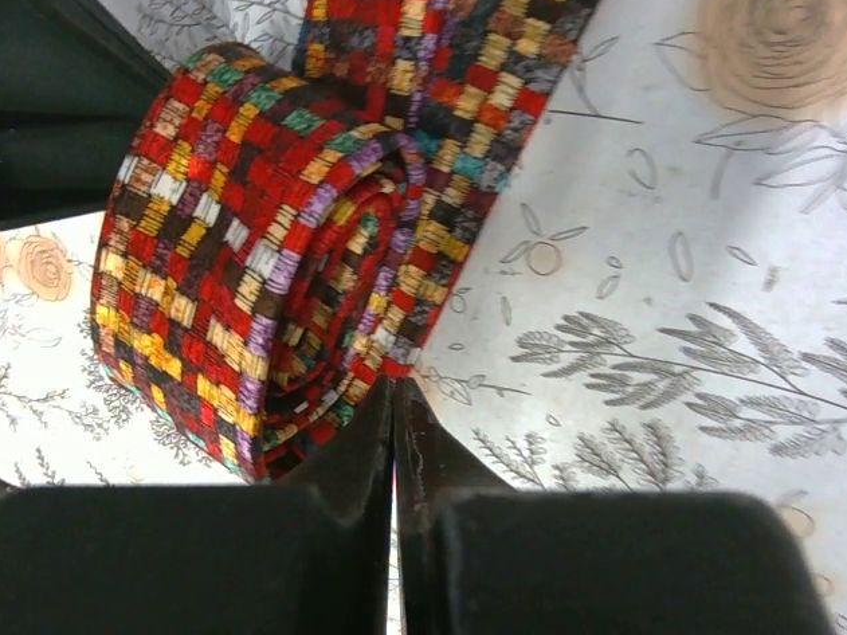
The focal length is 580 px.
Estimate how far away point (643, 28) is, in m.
0.138
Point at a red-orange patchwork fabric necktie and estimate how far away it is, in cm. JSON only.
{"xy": [309, 184], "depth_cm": 11.5}
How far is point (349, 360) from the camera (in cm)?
17.7
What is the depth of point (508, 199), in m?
0.160
